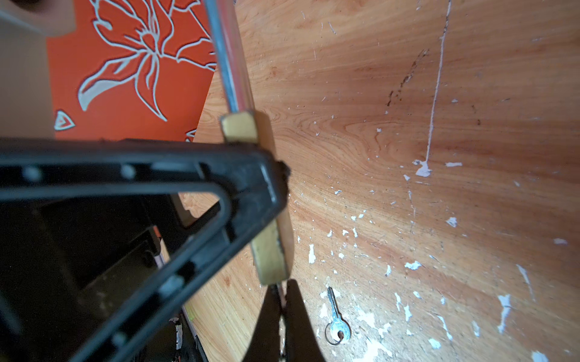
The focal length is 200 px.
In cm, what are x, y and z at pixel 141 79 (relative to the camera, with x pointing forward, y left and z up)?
(52.3, 36.4, 22.9)

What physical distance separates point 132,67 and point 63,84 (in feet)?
0.455

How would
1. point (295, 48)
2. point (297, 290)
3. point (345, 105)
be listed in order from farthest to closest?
point (295, 48), point (345, 105), point (297, 290)

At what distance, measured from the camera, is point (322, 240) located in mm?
232

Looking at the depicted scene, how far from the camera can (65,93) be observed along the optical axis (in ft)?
1.454

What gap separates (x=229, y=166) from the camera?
0.047m

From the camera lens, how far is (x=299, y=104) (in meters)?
0.309

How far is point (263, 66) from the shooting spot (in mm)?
406

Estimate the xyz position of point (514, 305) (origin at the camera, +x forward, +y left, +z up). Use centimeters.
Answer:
(12.9, -14.7, -7.8)

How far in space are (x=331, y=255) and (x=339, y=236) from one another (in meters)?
0.021

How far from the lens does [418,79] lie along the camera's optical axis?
7.78 inches

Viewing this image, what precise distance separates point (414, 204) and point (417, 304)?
0.075m

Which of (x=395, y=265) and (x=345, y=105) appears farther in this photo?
(x=345, y=105)

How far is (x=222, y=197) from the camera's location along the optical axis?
0.046 m

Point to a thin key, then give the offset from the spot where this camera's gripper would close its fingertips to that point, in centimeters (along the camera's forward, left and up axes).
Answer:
[339,329], offset (10.3, -5.6, -9.1)

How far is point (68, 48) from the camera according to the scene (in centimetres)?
43.2

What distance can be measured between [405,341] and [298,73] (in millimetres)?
329

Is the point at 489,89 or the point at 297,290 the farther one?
the point at 489,89
